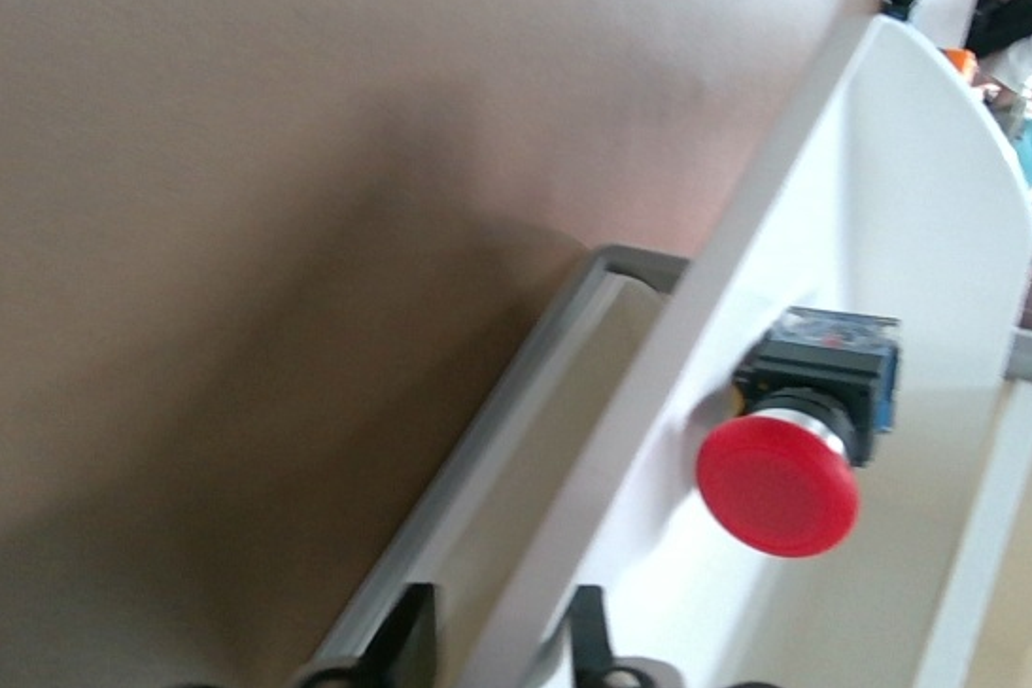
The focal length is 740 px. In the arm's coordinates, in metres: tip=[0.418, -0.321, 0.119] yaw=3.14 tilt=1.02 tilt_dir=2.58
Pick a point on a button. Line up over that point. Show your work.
Button: at (781, 482)
Where the gripper would land: (180, 427)
Error right in the image ≈ 0.056 m
Error up in the image ≈ 0.021 m, after correcting for the viewing angle (in raw pixels, the point is below the landing spot)
Image right, in the arm's axes = (cos(yaw), sin(yaw)) = (cos(3.14), sin(3.14)) = (-1.000, 0.002)
Image up, in the arm's axes = (-sin(yaw), cos(yaw)) = (-0.002, -1.000)
Move = error right × image right + error up × image up = 0.056 × (-1.000, 0.002) + 0.021 × (-0.002, -1.000) = (-0.056, -0.021) m
Target = tip + move = (0.418, -0.321) + (-0.056, -0.021) = (0.362, -0.342) m
Distance to move = √((-0.056)² + (-0.021)²) = 0.060 m
Already lined up (within 0.02 m)? 0.060 ≥ 0.02, so no
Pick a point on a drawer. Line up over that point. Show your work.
Drawer: at (919, 265)
Where the gripper would land: (180, 427)
Error right in the image ≈ 0.197 m
Error up in the image ≈ 0.020 m
Image right, in the arm's axes = (cos(yaw), sin(yaw)) = (cos(3.14), sin(3.14)) = (-1.000, 0.002)
Image up, in the arm's axes = (-sin(yaw), cos(yaw)) = (-0.002, -1.000)
Move = error right × image right + error up × image up = 0.197 × (-1.000, 0.002) + 0.020 × (-0.002, -1.000) = (-0.197, -0.020) m
Target = tip + move = (0.418, -0.321) + (-0.197, -0.020) = (0.221, -0.341) m
Distance to move = √((-0.197)² + (-0.020)²) = 0.198 m
Already lined up (within 0.02 m)? 0.198 ≥ 0.02, so no
